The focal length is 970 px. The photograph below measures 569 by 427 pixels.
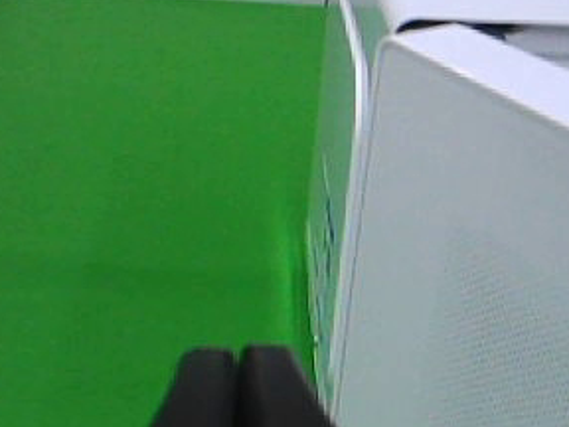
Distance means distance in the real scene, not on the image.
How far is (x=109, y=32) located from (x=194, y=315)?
1.634 feet

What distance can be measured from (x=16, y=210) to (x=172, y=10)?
44.0cm

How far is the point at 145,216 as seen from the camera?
0.689 metres

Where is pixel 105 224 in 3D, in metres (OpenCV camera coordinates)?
(-0.126, 0.008, 0.680)

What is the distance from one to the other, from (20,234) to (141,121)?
0.194m

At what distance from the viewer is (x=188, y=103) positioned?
2.813ft

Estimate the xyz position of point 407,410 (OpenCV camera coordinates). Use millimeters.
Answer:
(41, 65, 329)

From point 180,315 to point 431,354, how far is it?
0.299 metres

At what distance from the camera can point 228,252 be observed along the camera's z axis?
65.2 cm

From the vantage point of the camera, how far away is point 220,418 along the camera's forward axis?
0.324 feet

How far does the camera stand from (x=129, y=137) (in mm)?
798

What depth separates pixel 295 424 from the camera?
99mm

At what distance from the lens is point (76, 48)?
96.2cm

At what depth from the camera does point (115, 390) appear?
1.742 feet

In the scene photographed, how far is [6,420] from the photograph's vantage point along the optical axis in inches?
20.04

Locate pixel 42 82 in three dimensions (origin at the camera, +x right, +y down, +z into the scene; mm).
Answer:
(-224, -122, 888)
